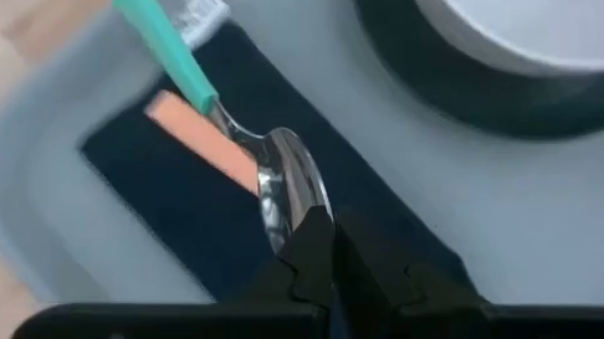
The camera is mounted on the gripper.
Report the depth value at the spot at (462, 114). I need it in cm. 22.0
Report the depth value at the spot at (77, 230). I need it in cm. 23.9
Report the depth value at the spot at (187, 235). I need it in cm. 22.8
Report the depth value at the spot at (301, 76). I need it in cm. 24.6
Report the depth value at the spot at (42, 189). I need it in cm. 23.9
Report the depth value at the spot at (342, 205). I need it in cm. 23.1
